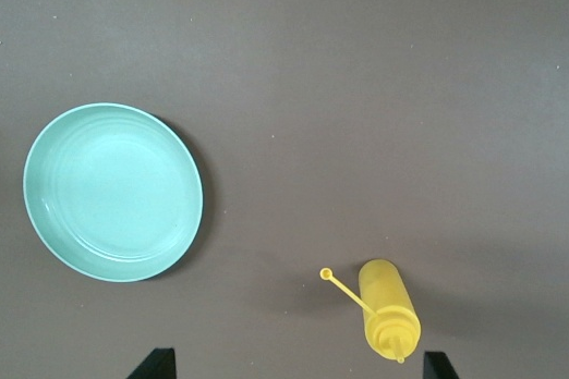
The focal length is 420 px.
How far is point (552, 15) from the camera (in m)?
0.44
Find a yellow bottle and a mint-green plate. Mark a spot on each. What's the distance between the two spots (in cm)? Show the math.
Yellow bottle: pixel (391, 325), depth ~ 34.4 cm
Mint-green plate: pixel (113, 187), depth ~ 47.8 cm
Gap across the image ~ 31.9 cm
Depth gap = 47.8 - 34.4 = 13.4 cm
Total distance = sqrt(gap across the image**2 + depth gap**2) = sqrt(31.9**2 + 13.4**2) = 34.6 cm
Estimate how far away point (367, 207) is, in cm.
47.9
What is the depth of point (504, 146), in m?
0.46
